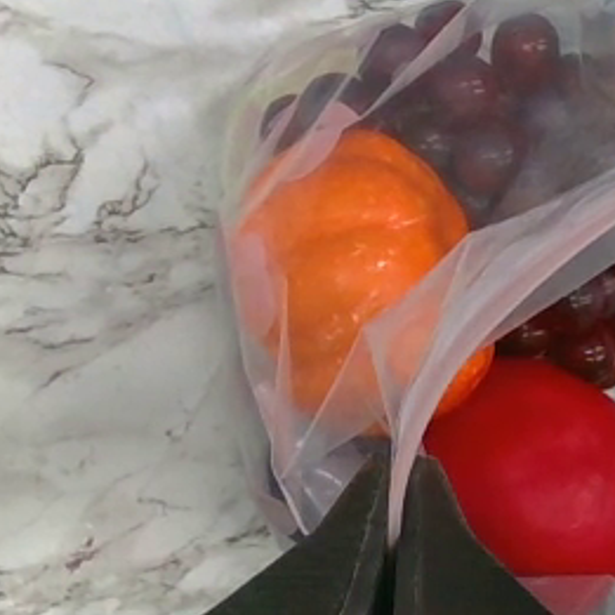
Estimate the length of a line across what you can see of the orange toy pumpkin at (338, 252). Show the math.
Actual size ≈ 6.4 cm
Opposite edges: (285, 363), (392, 140)
Apparent size = √((392 - 285)² + (363 - 140)²) = 247 px
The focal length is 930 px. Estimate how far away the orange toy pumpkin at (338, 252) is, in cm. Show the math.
Distance = focal length · actual size / apparent size = 930 · 6.4 / 247 = 24.1 cm
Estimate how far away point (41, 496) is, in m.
0.340
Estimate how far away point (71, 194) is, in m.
0.340
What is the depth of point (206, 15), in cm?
35.8
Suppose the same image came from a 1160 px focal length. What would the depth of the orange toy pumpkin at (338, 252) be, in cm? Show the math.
Distance = focal length · actual size / apparent size = 1160 · 6.4 / 247 = 30.1 cm
